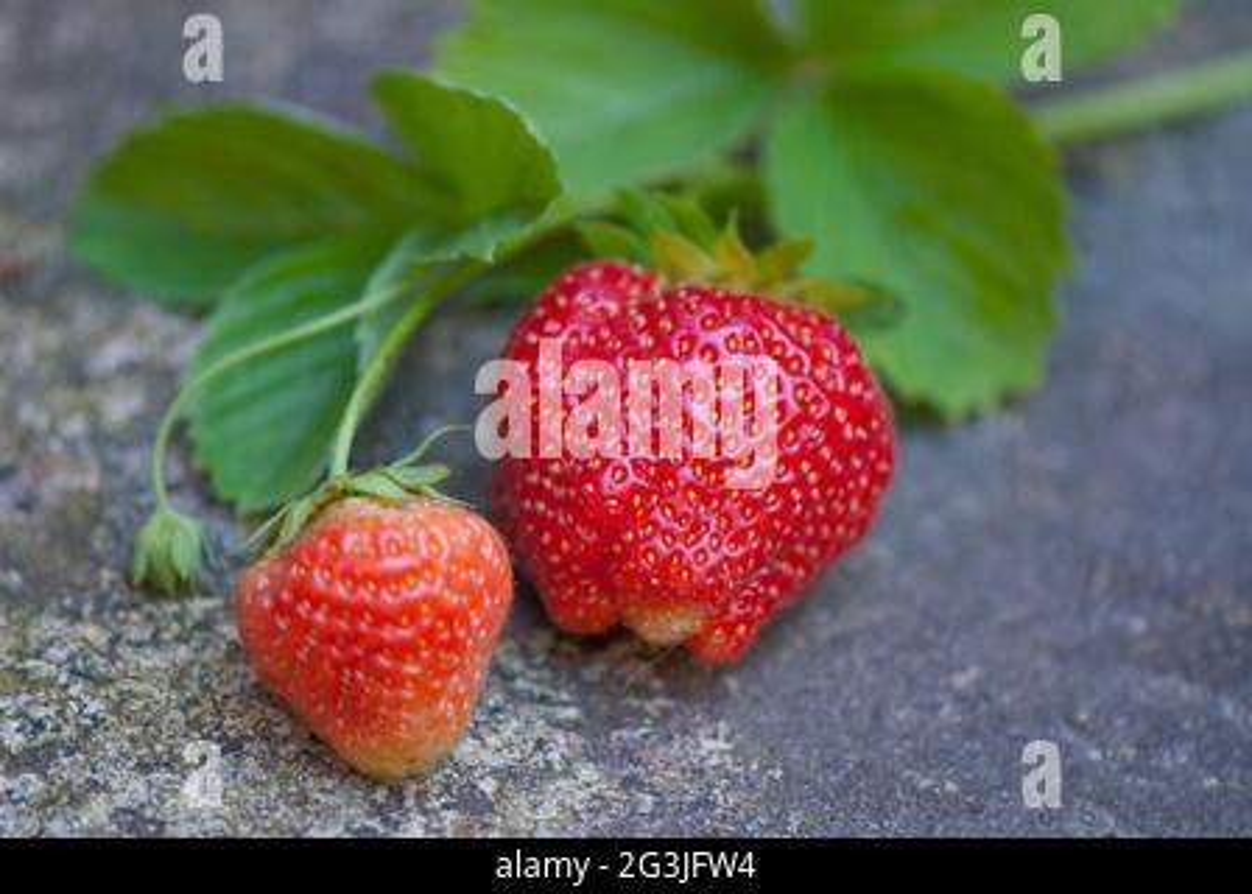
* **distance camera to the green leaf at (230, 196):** 335 millimetres
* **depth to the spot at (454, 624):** 274 millimetres
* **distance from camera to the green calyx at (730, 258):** 300 millimetres
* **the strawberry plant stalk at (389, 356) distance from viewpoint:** 310 millimetres
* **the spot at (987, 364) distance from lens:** 339 millimetres
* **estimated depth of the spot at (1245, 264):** 371 millimetres
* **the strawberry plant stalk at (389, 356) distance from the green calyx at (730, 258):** 38 millimetres
